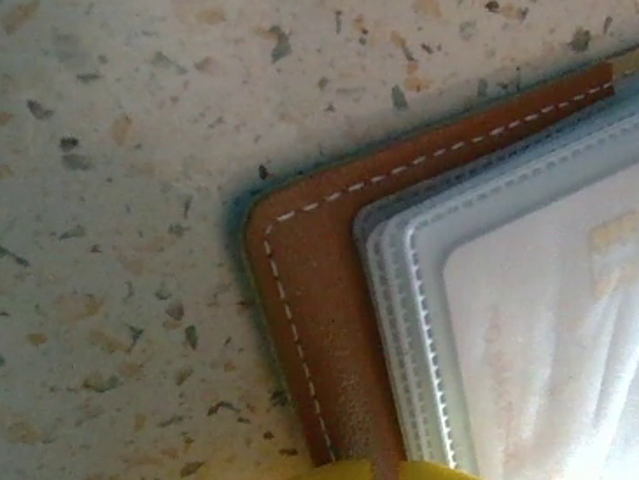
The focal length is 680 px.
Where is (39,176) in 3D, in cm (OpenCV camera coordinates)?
(-2.7, -0.6, 6.9)

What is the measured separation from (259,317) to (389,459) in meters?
0.028

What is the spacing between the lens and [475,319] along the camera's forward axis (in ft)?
0.274

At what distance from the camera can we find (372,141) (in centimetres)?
8.4

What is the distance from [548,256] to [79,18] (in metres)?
0.060

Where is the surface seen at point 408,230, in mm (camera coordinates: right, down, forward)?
(10, -1, 76)

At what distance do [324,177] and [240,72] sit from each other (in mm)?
15

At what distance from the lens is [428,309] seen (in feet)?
0.263

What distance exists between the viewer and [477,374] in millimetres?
86

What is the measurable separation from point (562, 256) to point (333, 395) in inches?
1.36

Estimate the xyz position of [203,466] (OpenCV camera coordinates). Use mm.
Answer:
(-15, 29, 89)

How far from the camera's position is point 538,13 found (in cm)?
8.9

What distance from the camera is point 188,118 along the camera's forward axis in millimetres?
73

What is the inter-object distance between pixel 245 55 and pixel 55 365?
0.039 m

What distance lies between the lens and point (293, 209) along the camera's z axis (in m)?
0.078

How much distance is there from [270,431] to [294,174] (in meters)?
0.035

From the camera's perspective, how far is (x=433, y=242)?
78 millimetres

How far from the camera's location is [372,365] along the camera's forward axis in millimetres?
87
